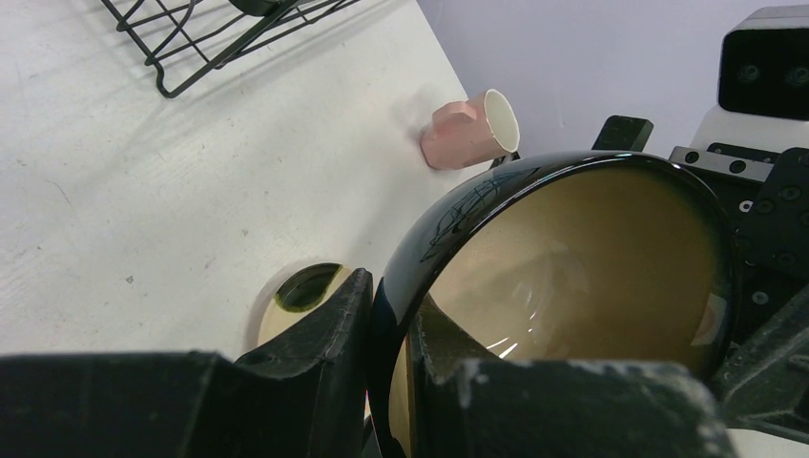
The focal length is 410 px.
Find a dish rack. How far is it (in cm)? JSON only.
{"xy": [183, 32], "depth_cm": 32.2}
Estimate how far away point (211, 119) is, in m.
0.35
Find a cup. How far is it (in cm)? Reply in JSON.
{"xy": [470, 135], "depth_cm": 50.0}
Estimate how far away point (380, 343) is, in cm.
10.9
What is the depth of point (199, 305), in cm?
31.1
